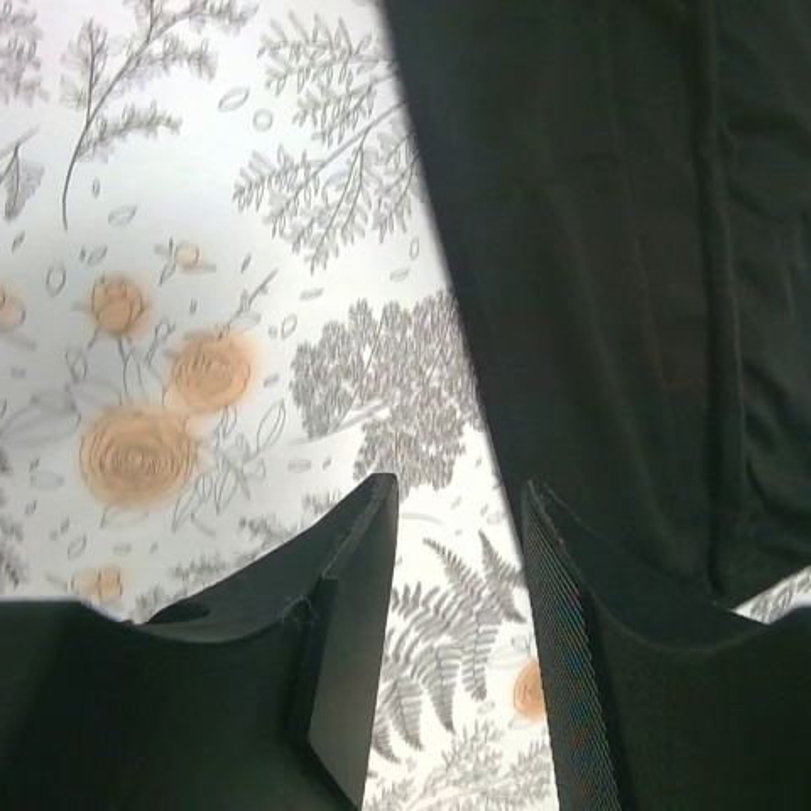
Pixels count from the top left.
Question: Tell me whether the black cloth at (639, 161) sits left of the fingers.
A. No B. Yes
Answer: A

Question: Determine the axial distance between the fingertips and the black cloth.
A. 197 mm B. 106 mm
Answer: A

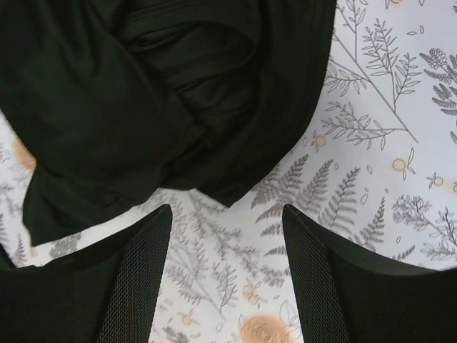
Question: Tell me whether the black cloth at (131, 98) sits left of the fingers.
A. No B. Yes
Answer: B

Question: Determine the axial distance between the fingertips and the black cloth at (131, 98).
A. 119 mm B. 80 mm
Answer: B

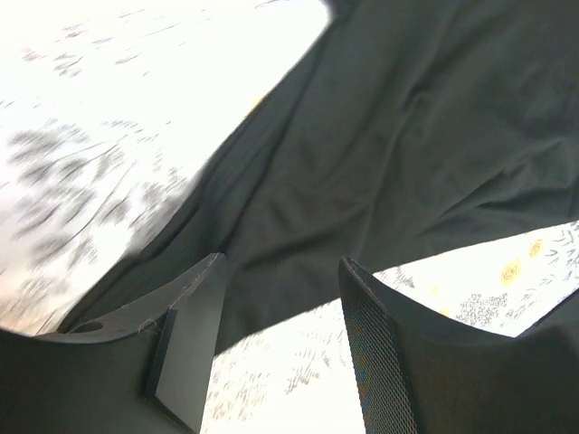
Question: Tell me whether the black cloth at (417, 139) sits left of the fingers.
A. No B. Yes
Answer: A

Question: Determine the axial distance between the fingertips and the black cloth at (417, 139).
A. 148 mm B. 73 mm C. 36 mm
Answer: A

